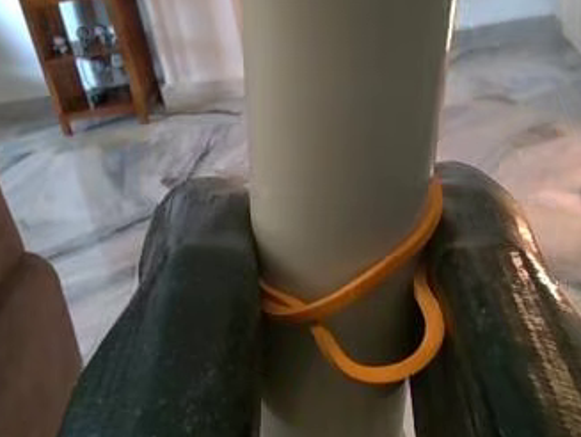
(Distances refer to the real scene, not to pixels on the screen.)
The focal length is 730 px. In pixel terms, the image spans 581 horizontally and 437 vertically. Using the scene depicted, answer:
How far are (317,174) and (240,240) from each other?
12 mm

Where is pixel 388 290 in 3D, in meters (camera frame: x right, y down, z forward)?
(0.010, 0.007, 0.076)

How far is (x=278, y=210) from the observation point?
7.4cm

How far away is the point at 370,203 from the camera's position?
7.1cm

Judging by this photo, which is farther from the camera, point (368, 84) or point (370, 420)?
point (370, 420)

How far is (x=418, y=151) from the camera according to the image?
0.07m

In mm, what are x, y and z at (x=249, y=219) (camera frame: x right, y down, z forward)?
(-4, 0, 79)

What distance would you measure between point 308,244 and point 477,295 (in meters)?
0.02

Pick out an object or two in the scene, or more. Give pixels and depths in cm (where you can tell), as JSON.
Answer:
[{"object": "rubber band", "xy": [372, 372]}, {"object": "broom handle", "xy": [345, 98], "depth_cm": 6.6}]

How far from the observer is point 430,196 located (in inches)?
3.03

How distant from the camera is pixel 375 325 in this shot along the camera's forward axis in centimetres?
7.8

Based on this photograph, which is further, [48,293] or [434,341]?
[48,293]

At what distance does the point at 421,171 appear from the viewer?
7.4 centimetres

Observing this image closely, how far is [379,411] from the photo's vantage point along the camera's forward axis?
90mm

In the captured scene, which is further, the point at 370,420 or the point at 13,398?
the point at 13,398

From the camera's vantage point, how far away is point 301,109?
0.220 feet

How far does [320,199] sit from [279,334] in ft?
0.06
